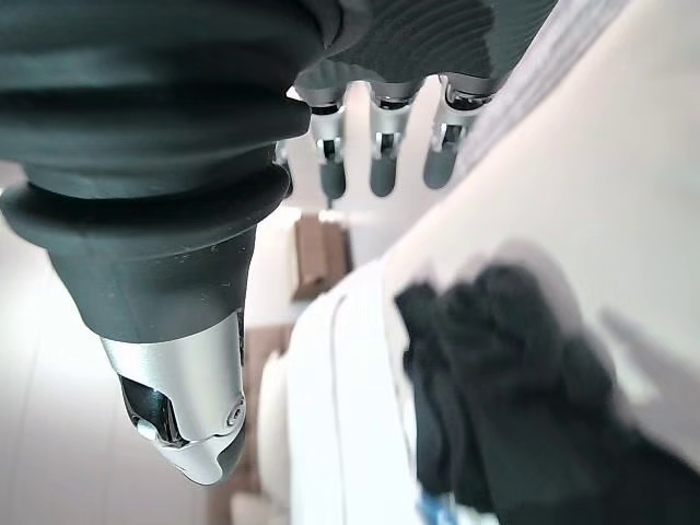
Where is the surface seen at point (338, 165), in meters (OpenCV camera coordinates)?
(0.002, -0.054, 0.167)

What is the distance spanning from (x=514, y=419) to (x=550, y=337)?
8.3 cm

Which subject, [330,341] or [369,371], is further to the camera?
[330,341]

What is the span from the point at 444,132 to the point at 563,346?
0.26m

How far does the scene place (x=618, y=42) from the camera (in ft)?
1.17

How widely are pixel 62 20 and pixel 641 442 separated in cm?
38.7

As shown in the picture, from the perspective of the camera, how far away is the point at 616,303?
30.3cm

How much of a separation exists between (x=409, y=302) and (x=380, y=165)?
15.55 inches

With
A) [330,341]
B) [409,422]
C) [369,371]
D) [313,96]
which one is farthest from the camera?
[330,341]

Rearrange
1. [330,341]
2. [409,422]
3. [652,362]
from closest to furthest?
[652,362] < [409,422] < [330,341]

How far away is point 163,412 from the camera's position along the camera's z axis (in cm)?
7.0

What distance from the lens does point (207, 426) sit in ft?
0.25

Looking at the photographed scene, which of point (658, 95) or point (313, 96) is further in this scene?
point (658, 95)

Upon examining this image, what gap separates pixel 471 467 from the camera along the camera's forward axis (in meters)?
0.34

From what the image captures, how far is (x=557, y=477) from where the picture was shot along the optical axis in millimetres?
284

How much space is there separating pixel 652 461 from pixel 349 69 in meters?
0.35

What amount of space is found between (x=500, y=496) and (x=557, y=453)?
67 mm

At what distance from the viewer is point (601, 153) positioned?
1.086 ft

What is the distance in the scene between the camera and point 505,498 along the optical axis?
0.31 metres

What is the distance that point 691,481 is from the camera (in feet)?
0.81

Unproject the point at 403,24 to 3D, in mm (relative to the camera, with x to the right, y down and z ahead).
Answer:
(16, -58, 80)

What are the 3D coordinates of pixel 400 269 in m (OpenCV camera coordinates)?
(0.119, -0.016, 0.622)

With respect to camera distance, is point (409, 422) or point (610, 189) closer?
point (610, 189)
